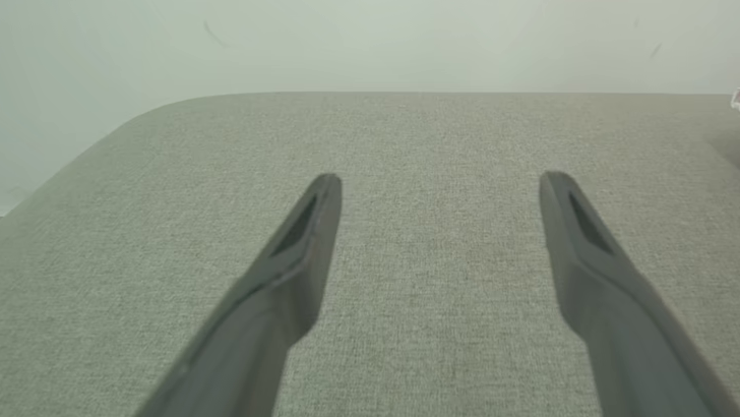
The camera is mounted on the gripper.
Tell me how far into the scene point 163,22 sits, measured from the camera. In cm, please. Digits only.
68.8
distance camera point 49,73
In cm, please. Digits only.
75.4
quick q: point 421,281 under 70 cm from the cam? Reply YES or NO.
YES
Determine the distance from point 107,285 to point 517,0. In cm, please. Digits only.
54.9
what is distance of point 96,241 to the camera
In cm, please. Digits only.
34.4
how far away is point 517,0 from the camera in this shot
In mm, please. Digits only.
603
